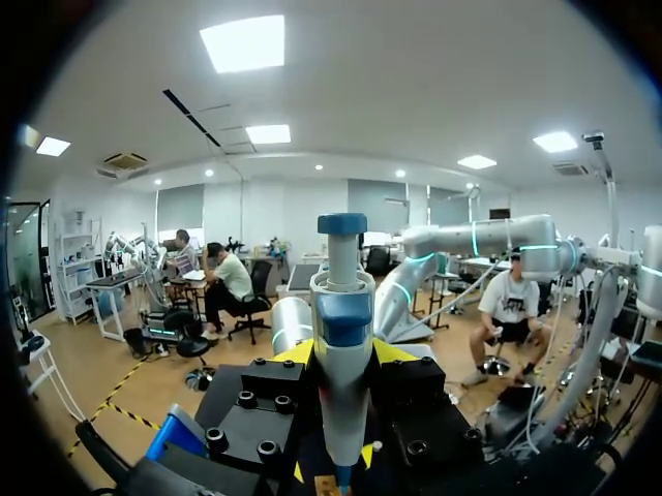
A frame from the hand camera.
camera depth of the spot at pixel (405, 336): 2.24 m
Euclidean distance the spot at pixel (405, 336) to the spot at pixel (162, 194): 6.52 m
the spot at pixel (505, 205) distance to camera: 5.17 m
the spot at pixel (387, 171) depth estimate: 4.50 m
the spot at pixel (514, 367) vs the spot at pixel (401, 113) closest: the spot at pixel (514, 367)
